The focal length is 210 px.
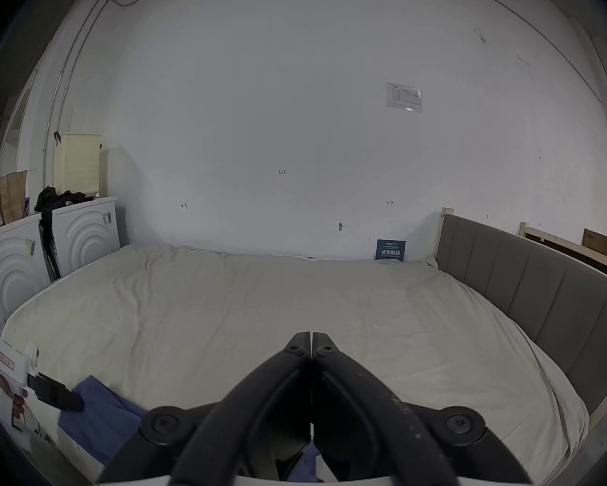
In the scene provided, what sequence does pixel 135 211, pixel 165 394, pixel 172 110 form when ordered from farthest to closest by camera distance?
1. pixel 135 211
2. pixel 172 110
3. pixel 165 394

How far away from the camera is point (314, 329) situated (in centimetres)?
56.0

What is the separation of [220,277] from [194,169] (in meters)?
0.730

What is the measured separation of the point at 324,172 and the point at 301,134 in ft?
0.798

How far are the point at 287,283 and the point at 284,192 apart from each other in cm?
53.1

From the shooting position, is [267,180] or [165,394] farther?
[267,180]

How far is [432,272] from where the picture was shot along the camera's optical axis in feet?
3.053

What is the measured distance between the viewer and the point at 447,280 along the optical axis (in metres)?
0.805

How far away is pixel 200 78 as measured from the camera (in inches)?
38.38

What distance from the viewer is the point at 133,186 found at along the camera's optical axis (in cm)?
119.9

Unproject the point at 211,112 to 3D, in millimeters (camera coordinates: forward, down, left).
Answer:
(1038, -773, 557)

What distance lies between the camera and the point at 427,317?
1.900ft

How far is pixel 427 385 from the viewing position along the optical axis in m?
0.341

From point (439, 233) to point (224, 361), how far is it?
1168 mm

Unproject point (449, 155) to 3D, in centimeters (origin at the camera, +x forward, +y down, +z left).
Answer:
(98.6, -52.0, -85.5)

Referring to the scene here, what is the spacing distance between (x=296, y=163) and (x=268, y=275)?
0.606 m

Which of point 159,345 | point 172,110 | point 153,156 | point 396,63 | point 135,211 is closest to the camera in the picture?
point 159,345

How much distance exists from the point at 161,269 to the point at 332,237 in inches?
35.28

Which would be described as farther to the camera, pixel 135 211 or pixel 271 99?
pixel 135 211

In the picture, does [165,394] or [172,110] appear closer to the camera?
[165,394]

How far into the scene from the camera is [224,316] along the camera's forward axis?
0.591m

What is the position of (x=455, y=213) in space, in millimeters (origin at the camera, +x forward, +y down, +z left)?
(1070, -182, -929)

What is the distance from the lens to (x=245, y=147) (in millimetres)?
1085
